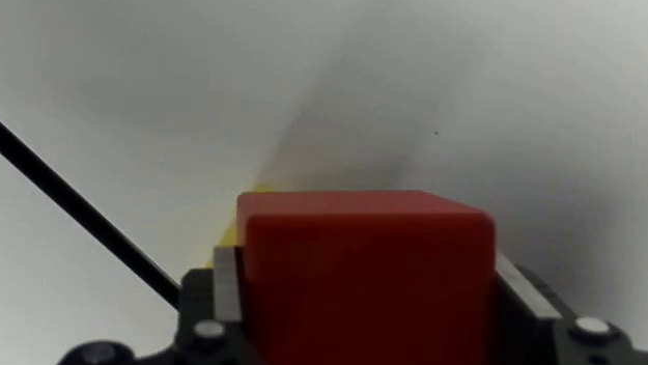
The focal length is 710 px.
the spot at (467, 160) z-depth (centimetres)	29.6
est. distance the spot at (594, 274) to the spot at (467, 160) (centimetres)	7.9
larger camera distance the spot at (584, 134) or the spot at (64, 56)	spot at (584, 134)
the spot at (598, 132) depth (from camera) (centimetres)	30.4
